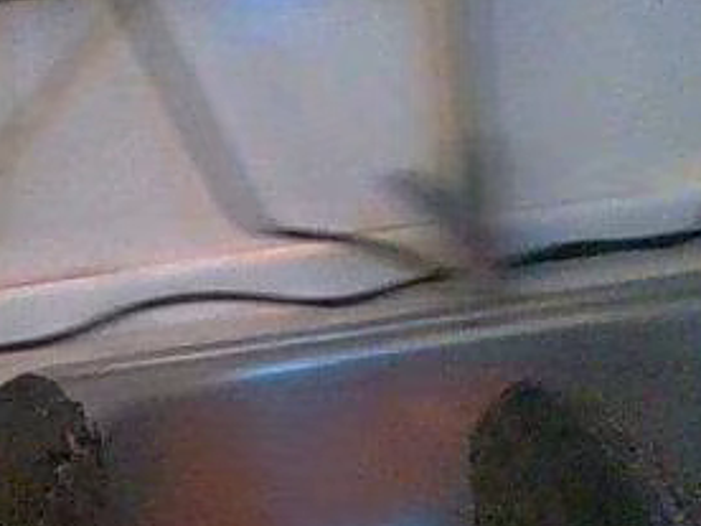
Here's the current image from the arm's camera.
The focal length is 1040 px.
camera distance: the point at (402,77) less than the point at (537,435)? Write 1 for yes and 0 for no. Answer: 0
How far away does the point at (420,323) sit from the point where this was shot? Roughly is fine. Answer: 55 centimeters
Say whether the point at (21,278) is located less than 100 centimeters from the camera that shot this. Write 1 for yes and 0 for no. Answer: 1
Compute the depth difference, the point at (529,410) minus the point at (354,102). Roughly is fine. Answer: -50 centimeters
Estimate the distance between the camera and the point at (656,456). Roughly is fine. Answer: 9 centimeters
